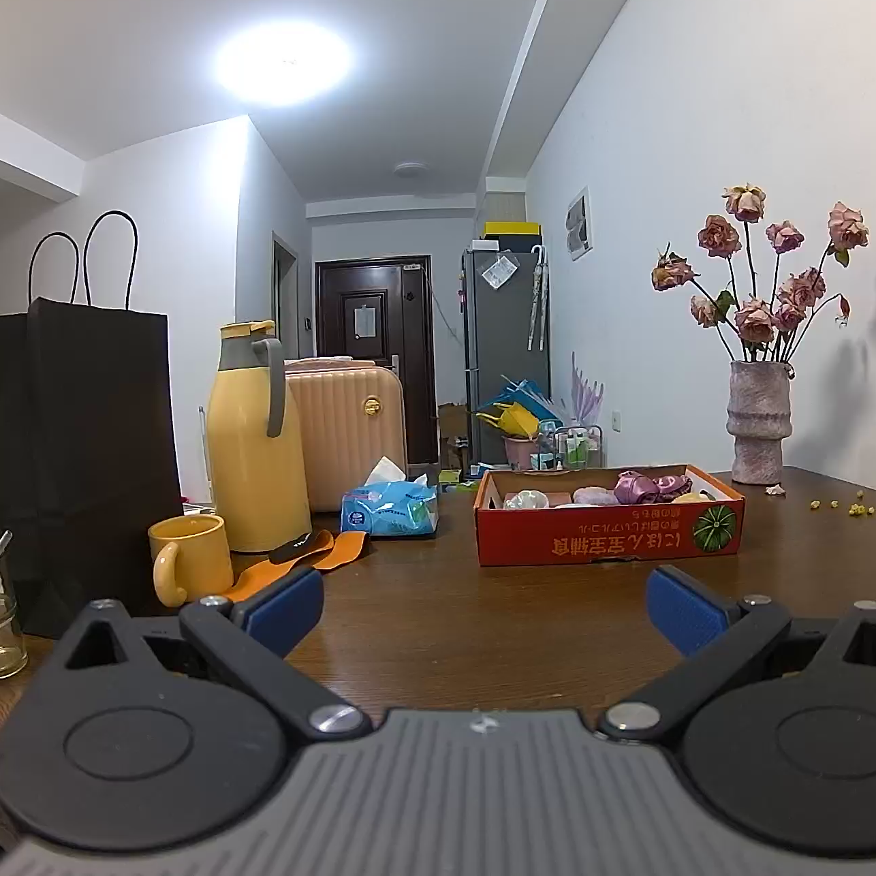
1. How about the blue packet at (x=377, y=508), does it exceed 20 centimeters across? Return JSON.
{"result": false}
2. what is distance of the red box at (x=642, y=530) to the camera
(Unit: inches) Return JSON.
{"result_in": 22.1}
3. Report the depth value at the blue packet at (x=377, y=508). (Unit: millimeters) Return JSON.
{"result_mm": 684}
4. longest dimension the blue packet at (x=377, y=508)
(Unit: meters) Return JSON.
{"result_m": 0.133}
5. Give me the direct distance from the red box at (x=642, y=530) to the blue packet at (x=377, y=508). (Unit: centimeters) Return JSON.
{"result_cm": 35.1}
